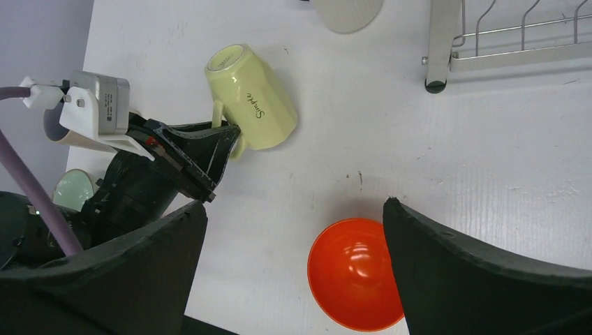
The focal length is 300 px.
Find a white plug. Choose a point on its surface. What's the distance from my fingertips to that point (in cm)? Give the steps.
Where the fingertips would meet: pixel (294, 206), depth ≈ 14.9 cm
White plug: pixel (44, 99), depth ≈ 21.3 cm
Ahead = object depth − fingertip depth = 21.3 − 14.9 = 6.4 cm
Right of the fingertips ≈ -17.9 cm
Down from the fingertips ≈ -6.8 cm
Distance = √(ahead² + right² + down²) = √(6.4² + (-17.9)² + (-6.8)²) = 20.2 cm
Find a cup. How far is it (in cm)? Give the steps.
Location: (253, 105)
Edges: (217, 52), (270, 147)
Size in pixels = √((270 − 217)² + (147 − 52)²) = 109 px
Physical size ≈ 12.3 cm
Distance from the camera = focal length × physical size ÷ size in pixels = 300 × 12.3 ÷ 109 = 33.9 cm
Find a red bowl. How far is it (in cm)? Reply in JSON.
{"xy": [352, 284], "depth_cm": 34.0}
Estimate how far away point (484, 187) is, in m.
0.320
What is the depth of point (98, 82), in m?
0.215
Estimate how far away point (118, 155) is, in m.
0.281
